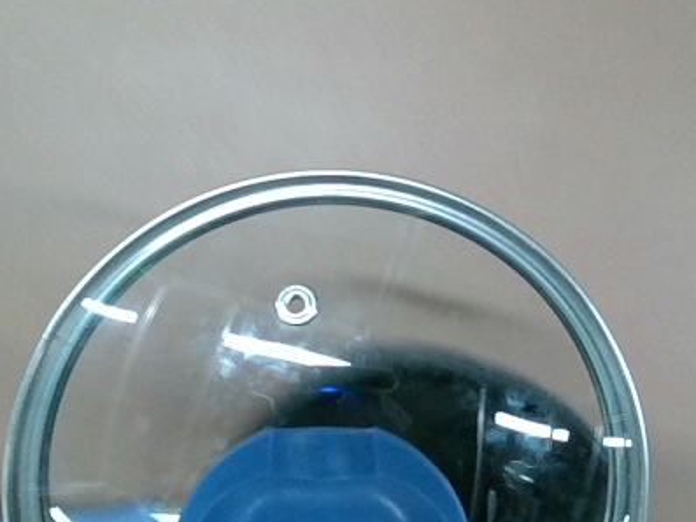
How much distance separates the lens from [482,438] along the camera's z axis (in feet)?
0.615

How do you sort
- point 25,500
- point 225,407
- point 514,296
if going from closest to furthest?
point 25,500, point 225,407, point 514,296

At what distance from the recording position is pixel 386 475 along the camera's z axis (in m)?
0.128

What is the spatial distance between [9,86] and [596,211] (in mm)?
280

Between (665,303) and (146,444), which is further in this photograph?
(665,303)

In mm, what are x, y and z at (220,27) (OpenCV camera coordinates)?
(-59, -107, 321)

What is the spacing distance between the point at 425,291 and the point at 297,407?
0.139 metres

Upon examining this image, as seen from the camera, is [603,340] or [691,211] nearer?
[603,340]

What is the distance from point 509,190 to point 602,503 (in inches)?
6.75

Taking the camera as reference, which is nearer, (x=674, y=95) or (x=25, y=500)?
(x=25, y=500)

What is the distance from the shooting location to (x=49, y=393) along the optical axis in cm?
17.7

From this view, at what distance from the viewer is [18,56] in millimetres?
322

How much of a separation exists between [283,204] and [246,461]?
0.250 ft

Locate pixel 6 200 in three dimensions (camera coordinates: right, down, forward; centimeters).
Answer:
(-15.9, -2.8, 32.3)

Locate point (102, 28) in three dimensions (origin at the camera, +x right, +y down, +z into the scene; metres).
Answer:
(-0.112, -0.106, 0.322)

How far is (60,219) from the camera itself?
12.71 inches

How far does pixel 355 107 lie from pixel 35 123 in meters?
0.148

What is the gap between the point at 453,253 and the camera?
319 mm

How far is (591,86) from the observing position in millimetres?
321

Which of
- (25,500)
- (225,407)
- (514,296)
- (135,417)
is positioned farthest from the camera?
(514,296)

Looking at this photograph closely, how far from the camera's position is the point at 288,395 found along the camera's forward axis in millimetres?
196

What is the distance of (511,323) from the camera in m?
0.320

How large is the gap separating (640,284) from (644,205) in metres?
0.038
